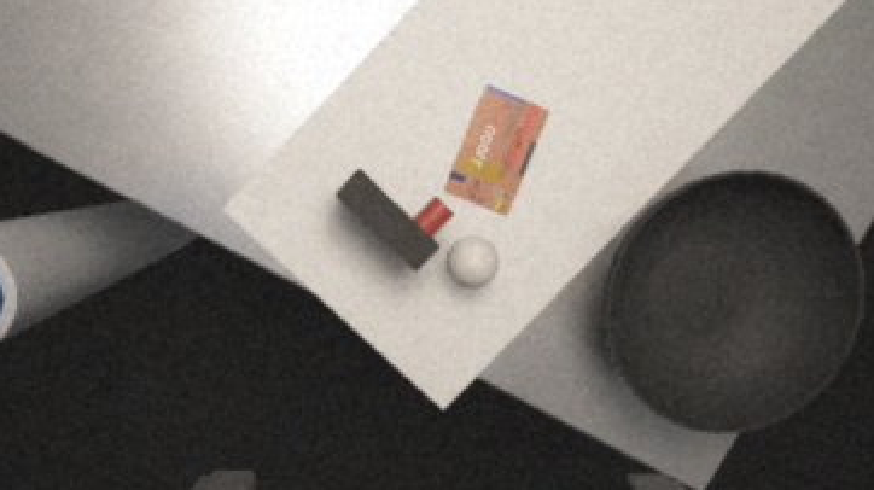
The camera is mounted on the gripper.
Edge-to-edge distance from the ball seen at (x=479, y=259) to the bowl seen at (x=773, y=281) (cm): 8 cm
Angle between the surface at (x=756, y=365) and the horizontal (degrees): 44°
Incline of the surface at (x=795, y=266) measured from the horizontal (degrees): 43°
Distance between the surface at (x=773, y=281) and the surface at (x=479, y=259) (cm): 25 cm
